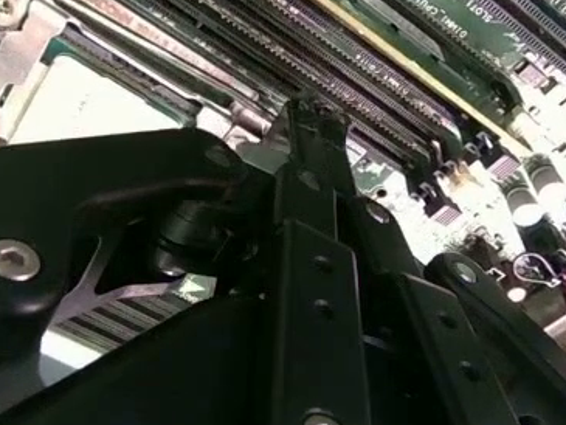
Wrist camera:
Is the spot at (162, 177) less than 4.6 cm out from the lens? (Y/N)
N

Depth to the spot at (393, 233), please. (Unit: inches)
The depth is 5.0 in.

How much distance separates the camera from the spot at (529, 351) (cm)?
Maybe 10.5 cm.

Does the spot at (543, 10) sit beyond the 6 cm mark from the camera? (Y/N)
Y

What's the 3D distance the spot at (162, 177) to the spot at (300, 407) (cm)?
They're about 4.8 cm apart.

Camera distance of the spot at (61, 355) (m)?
Roughly 0.232 m.

